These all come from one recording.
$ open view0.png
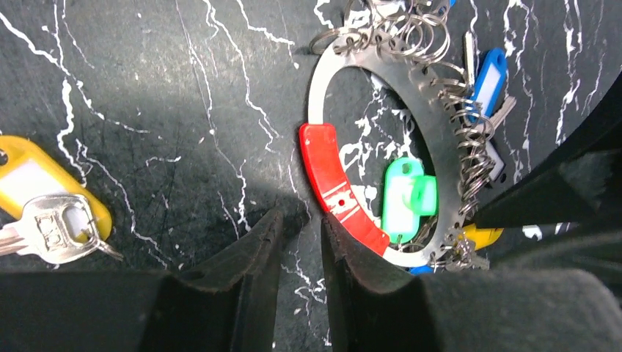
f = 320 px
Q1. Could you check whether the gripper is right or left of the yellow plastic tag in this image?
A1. Right.

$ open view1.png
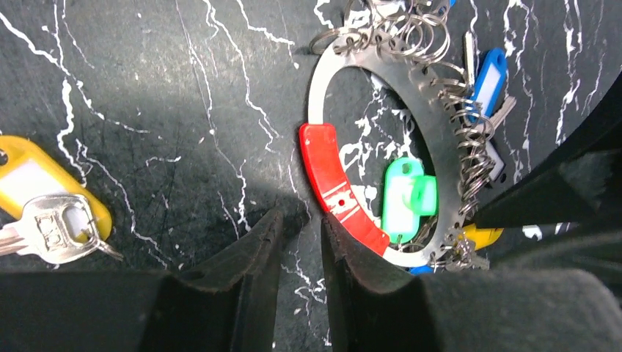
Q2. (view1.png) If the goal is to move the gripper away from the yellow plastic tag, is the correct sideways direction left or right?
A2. Right.

